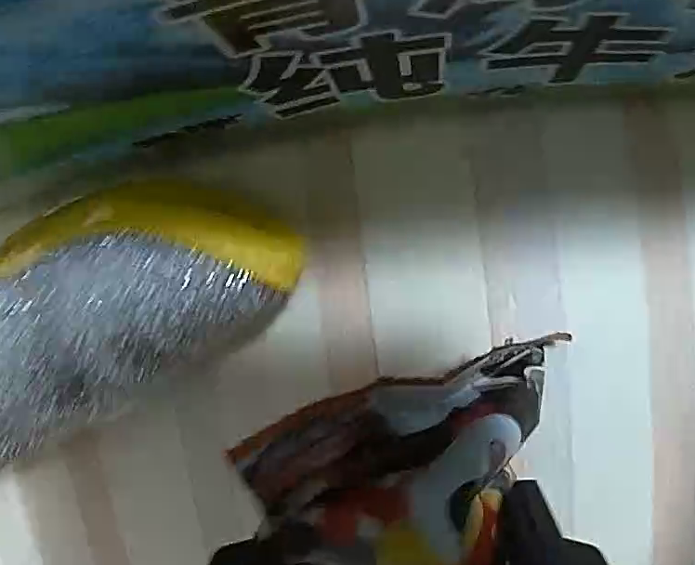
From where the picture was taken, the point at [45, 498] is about 0.149 m away.
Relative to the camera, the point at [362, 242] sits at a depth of 0.136 m.
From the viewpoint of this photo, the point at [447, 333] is 0.133 m away.
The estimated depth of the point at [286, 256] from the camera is 0.133 m.
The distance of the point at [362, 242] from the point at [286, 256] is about 0.018 m.
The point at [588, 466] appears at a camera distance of 0.127 m.
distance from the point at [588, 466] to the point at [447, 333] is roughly 0.049 m
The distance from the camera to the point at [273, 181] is 0.139 m.
